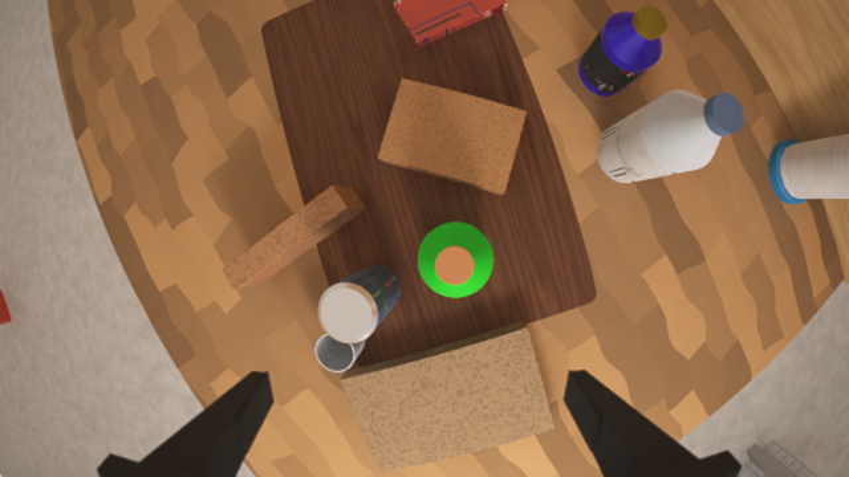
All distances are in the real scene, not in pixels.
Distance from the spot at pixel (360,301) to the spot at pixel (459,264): 9 cm
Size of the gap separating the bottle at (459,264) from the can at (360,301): 4 cm
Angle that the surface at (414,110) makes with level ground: 0 degrees
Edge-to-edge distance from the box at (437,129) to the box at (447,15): 5 cm
